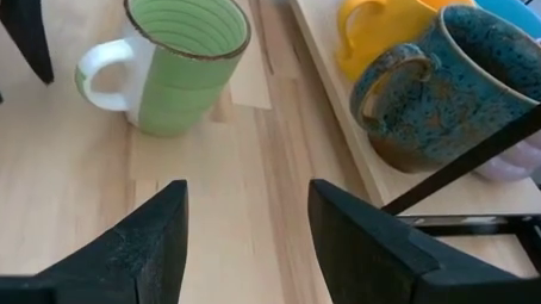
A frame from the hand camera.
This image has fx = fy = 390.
Centering the tool tip on the pale green ceramic mug at (199, 17) calls for a sideways translation of 2.4 centimeters to the left.
Centering the tool tip on the handle at (112, 53) calls for a sideways translation of 7.7 centimeters to the left.
Centering the tool tip on the dark mug at (451, 84) calls for a sideways translation of 14.0 centimeters to the right.
For the arm to point straight at the handle at (112, 53), its up/down shift in the gripper's own frame is 1.4 centimeters up.
Aligning the fingers with the pale green ceramic mug at (199, 17), as seen in the wrist camera, takes a vertical move of 3.1 centimeters up.
